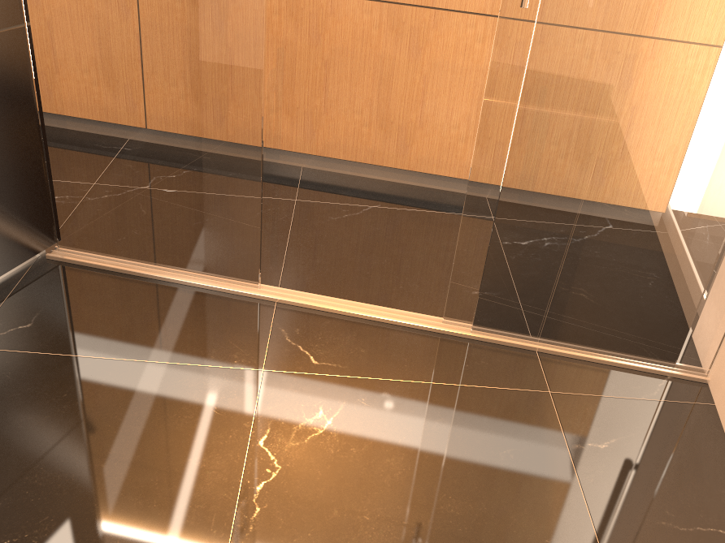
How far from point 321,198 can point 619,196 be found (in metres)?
1.67

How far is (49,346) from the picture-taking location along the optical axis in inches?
97.7

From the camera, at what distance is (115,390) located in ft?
7.65

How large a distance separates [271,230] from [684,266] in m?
1.75

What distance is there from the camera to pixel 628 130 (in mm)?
2254

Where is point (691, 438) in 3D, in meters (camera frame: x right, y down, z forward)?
(1.08, 0.55, 2.39)

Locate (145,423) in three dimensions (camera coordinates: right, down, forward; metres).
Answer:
(-0.67, 0.47, 2.22)

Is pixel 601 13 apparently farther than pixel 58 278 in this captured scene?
No

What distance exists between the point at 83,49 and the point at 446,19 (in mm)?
1680

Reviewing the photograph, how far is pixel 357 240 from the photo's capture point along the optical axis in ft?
10.9

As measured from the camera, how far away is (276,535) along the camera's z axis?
192cm

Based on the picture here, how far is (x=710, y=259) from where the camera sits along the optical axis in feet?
7.93

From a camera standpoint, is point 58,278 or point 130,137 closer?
point 130,137

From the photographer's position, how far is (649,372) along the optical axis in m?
2.67

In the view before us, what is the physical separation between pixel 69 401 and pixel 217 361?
1.60 ft

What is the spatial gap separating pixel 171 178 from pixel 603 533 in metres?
1.88

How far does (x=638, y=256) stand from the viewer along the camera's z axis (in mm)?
2461

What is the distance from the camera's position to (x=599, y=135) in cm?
228

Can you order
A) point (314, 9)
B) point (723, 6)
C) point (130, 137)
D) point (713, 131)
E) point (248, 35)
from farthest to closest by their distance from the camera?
point (314, 9)
point (130, 137)
point (248, 35)
point (713, 131)
point (723, 6)

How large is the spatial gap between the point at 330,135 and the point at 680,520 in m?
2.48

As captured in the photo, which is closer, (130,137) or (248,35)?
(248,35)

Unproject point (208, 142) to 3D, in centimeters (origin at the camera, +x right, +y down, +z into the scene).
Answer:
(-55, -47, 259)

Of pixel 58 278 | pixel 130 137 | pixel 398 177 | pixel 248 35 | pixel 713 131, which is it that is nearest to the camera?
pixel 713 131
